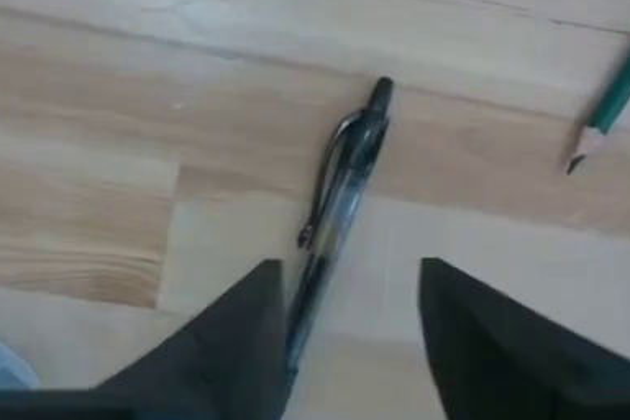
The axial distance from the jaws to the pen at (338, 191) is 5.5 cm.
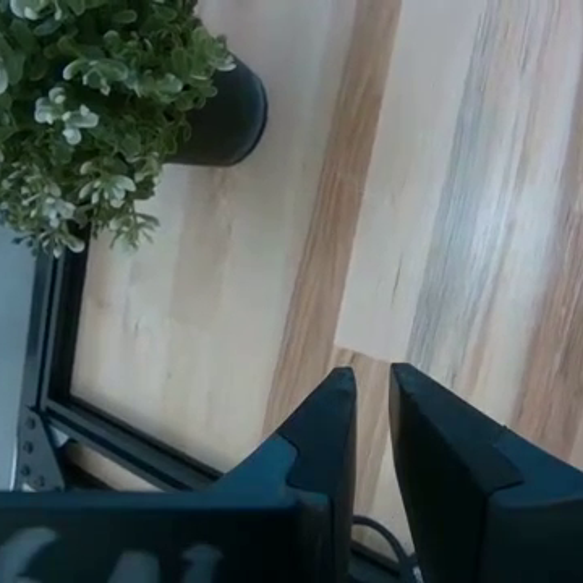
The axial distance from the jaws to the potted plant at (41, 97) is 8.4 cm.
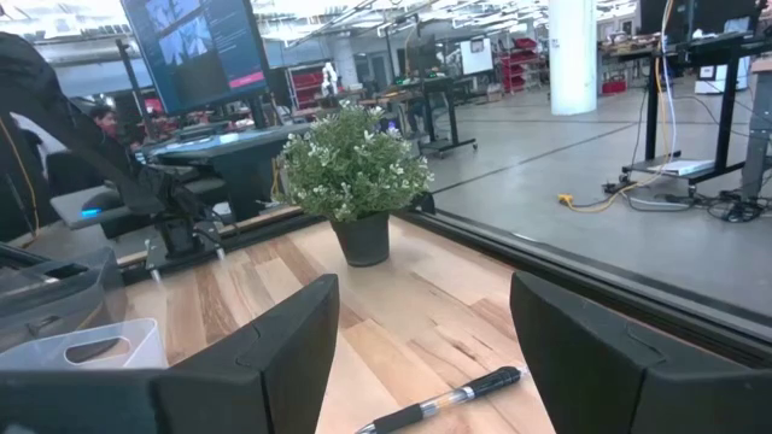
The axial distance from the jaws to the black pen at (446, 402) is 13.6 cm.
